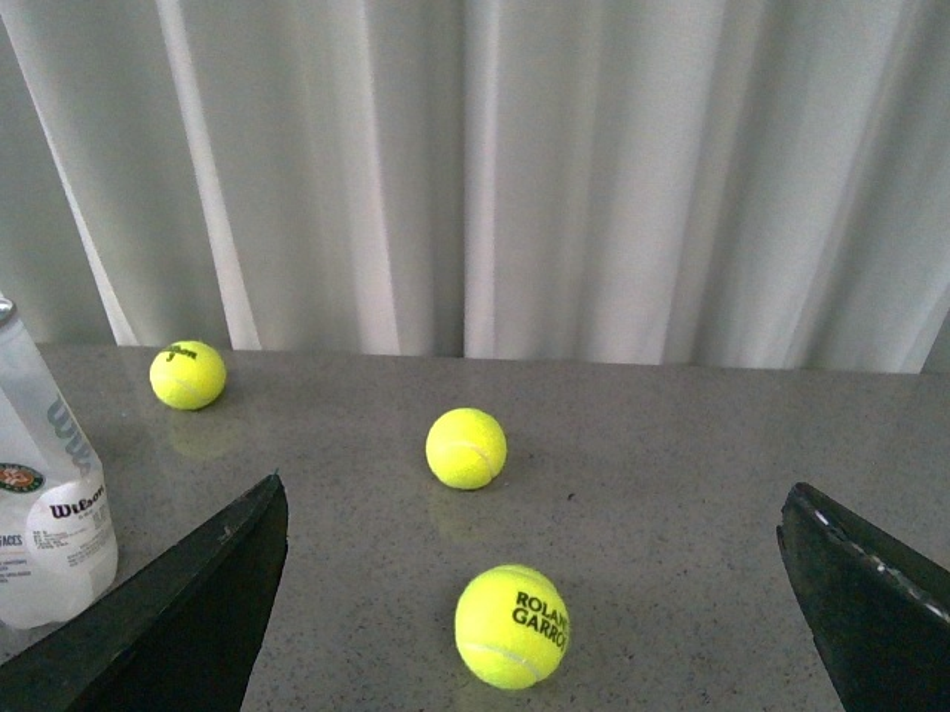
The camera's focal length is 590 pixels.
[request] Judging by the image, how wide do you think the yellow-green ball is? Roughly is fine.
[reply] Approx. 3in.
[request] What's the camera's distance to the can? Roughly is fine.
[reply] Approx. 13in.
